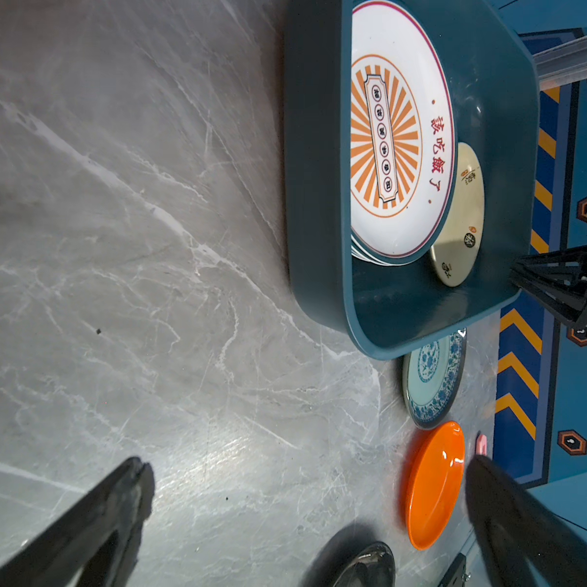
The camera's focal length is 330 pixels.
Which side should I shove the orange plate at (435, 480) from, right or left, so it slides out of the frame across the closer side edge?
Answer:
left
Would tapping the orange plate at (435, 480) from the right move it closer to the middle of the image?
Answer:
yes
Someone directly behind the camera, looking where it looks, wants to face the cream plate at (454, 251). Should they turn right or left?
Answer:
right
